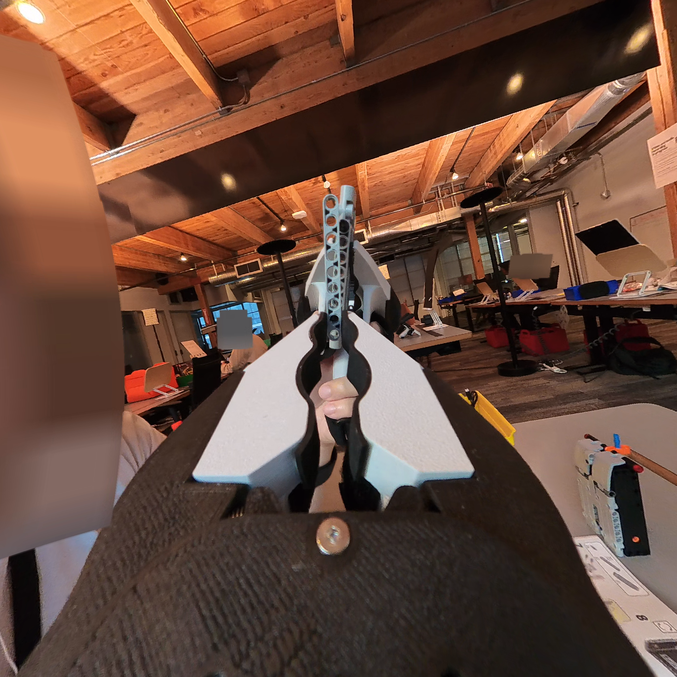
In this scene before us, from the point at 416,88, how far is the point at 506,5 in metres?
0.908

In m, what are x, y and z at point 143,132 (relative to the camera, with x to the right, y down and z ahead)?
(-1.958, -2.071, 2.849)

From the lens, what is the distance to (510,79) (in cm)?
237.3

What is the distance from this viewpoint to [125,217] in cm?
299.7

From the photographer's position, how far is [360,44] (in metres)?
2.496

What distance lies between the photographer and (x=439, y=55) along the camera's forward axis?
243.3 cm

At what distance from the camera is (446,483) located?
0.063m

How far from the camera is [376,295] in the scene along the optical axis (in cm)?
19.9

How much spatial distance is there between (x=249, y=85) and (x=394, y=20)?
1.378 m

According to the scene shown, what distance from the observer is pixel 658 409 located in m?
0.587

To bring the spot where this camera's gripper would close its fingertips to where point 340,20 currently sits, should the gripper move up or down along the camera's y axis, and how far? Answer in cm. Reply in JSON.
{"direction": "up", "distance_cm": 240.7}

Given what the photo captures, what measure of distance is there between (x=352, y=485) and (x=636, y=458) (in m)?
0.470

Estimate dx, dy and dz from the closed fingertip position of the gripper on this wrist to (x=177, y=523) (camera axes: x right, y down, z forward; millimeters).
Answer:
(-30, 49, -97)

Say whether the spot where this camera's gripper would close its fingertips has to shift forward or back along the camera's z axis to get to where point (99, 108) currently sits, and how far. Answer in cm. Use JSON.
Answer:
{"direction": "forward", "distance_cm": 251.7}

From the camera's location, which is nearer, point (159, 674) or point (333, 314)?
point (159, 674)

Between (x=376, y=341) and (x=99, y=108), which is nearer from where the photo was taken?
(x=376, y=341)

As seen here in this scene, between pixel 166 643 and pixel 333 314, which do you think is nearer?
pixel 166 643

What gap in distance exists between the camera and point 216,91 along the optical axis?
249.4 centimetres

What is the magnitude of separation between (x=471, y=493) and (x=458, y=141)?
6121mm

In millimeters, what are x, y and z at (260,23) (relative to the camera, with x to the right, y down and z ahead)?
(-626, -2513, 2268)

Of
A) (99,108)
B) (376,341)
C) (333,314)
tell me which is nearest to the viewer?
(376,341)

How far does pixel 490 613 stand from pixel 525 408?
2.698 meters

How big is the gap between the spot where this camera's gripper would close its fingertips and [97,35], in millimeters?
3427

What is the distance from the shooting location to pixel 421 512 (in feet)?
0.192

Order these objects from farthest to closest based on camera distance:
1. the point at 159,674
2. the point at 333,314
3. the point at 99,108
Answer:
the point at 99,108
the point at 333,314
the point at 159,674

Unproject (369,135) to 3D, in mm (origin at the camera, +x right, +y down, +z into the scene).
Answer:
(277, -1842, 2578)

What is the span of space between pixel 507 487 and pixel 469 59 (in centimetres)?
350.0
